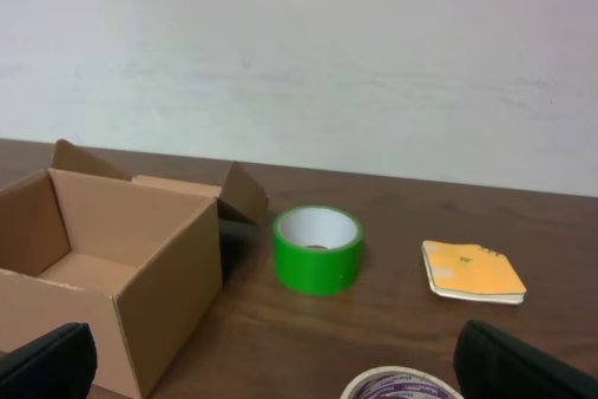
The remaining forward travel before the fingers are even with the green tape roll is 0.301 m.
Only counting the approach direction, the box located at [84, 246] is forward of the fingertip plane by 0.286 m.
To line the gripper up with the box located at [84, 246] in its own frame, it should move 0.204 m left and 0.135 m down.
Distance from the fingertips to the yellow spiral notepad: 0.327 m.
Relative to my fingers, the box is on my left.
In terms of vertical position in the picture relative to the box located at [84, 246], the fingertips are further down.
